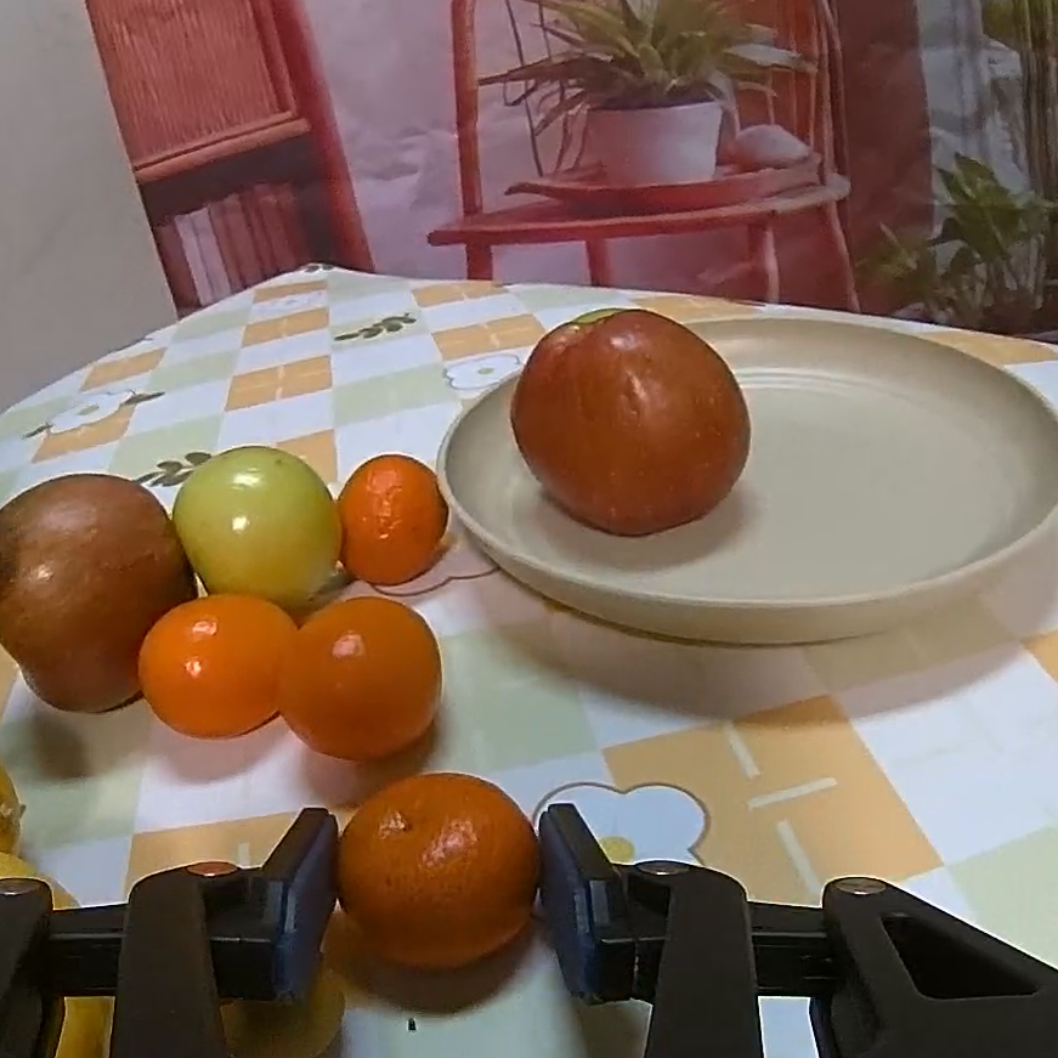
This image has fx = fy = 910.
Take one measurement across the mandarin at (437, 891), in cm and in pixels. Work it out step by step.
True span ≈ 3.2 cm
Edge pixels: (437, 773), (437, 971)
Span in the image = 971 − 773 = 198 px
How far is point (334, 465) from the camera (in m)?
0.35
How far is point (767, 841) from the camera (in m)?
0.17
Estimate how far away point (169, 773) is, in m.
0.22
